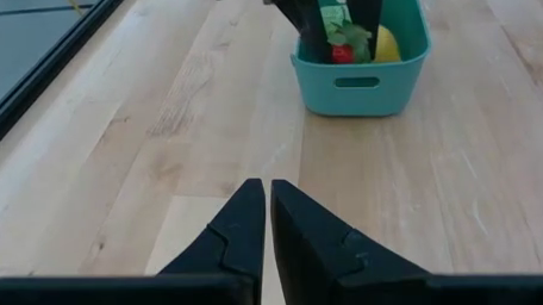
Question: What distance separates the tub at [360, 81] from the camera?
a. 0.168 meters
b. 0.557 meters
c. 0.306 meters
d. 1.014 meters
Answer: c

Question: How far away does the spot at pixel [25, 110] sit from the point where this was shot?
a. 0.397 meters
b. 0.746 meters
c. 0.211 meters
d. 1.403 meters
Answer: a

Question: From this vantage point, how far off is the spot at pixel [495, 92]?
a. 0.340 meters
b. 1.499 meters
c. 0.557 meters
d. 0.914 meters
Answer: a

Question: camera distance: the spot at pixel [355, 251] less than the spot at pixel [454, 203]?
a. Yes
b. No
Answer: a

